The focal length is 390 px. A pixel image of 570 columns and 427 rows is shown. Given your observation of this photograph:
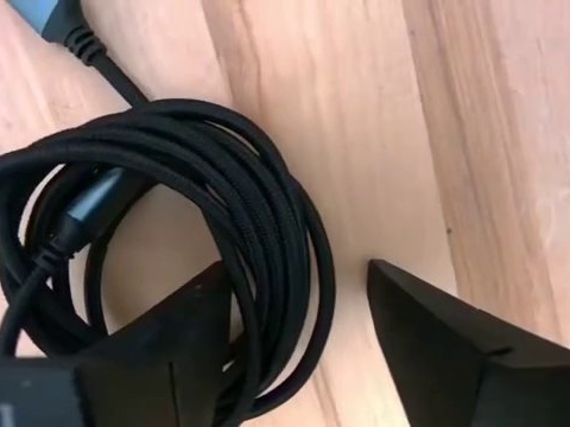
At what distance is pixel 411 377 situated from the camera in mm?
82

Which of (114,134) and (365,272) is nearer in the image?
(114,134)

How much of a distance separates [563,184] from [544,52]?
0.112ft

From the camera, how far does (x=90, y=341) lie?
9.4cm

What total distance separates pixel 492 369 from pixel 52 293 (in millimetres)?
92

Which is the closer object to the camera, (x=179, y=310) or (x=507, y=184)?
(x=179, y=310)

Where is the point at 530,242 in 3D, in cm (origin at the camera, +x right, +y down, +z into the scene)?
(6.7, 0.8, 10.8)

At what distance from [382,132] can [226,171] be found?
0.043 m

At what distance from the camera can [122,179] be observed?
0.087 m

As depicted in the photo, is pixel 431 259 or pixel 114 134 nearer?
pixel 114 134

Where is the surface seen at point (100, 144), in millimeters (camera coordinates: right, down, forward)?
(-39, -15, 79)

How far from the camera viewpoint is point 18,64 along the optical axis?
0.307 feet

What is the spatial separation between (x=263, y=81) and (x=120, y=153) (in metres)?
0.040

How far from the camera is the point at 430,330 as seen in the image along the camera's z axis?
7.4cm

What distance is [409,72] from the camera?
0.321 ft

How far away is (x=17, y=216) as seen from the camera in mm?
83

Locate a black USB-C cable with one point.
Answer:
(235, 178)

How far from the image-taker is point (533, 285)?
0.110 m
